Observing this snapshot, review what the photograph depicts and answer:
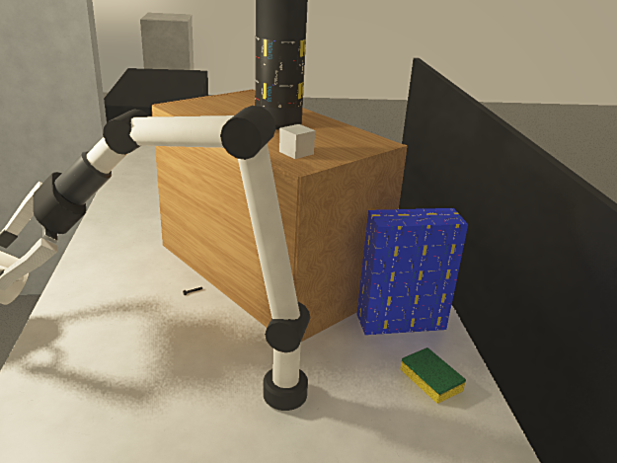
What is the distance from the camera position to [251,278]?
3.319 ft

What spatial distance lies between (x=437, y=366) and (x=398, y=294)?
13.9cm

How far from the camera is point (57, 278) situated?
1.122m

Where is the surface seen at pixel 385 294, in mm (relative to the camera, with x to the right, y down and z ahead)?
(133, 109, 978)

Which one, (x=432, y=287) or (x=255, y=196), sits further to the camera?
(x=432, y=287)

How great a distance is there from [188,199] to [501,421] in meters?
0.680

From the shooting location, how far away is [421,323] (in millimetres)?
1022

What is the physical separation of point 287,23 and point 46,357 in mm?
673

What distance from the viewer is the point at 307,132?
0.889m

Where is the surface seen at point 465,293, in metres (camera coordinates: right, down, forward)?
(0.399, 0.158, 1.437)

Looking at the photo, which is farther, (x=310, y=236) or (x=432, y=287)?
(x=432, y=287)

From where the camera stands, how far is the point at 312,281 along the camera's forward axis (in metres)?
0.945

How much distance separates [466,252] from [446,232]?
0.522 metres

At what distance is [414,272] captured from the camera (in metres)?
0.966

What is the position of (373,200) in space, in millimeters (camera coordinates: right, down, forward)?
(112, -53, 973)

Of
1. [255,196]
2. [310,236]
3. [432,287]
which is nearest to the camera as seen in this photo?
[255,196]

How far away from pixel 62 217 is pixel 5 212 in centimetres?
159.6

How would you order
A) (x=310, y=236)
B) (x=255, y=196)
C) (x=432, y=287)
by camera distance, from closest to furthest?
(x=255, y=196)
(x=310, y=236)
(x=432, y=287)

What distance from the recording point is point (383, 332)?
1.018 m

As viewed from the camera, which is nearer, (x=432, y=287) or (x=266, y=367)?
(x=266, y=367)

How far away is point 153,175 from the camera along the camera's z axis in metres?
1.601

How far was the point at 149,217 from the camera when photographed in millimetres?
1372

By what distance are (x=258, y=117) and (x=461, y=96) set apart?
0.929m
